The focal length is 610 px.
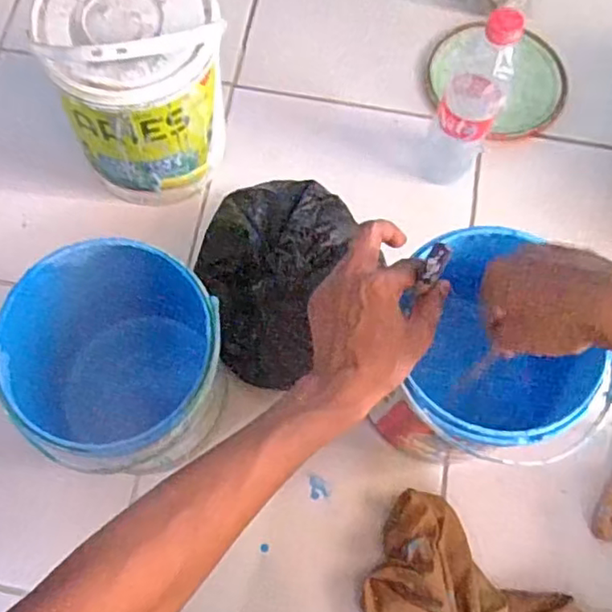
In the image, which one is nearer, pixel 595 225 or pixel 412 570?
pixel 412 570

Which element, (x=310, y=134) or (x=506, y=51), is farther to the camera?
(x=310, y=134)

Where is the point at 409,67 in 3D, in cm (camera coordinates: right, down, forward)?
(12.7, -29.6, 79.4)

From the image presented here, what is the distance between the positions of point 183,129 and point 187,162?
0.050 metres

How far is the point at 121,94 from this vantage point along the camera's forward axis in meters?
0.555

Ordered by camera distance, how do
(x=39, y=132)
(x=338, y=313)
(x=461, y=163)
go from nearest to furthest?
(x=338, y=313) → (x=461, y=163) → (x=39, y=132)

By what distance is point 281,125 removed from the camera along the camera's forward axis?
0.754m

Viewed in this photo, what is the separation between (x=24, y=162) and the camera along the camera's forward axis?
792mm

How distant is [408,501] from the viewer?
577mm

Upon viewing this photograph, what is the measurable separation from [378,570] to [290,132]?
19.88 inches

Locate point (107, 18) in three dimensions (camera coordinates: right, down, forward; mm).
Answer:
(-186, -268, 575)

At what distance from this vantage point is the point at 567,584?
1.903 feet

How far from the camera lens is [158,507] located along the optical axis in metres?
0.340

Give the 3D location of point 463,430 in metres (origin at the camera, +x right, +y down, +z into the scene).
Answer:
(0.119, 0.096, 0.468)

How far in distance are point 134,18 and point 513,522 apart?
60.9 centimetres

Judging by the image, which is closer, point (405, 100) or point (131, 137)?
point (131, 137)

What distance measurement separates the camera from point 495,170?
783 millimetres

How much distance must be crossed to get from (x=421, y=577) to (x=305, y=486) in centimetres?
13.9

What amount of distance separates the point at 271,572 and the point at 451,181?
1.574 feet

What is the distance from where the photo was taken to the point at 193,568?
336mm

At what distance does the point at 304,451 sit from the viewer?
390 millimetres

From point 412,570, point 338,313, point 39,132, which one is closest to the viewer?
point 338,313

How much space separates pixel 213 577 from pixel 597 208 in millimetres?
609
